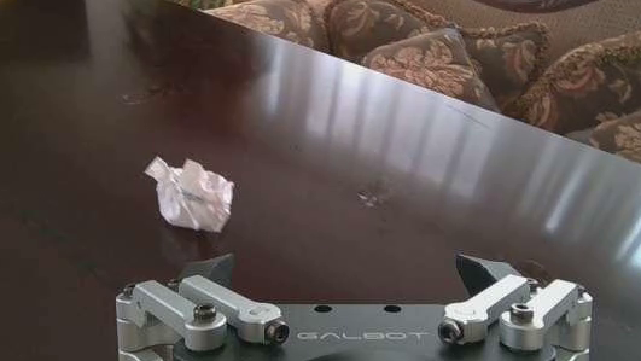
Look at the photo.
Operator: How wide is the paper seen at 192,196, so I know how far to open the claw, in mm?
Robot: 44 mm
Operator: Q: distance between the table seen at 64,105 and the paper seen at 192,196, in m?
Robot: 0.181 m
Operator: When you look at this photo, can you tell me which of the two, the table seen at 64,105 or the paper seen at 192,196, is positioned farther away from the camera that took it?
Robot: the table
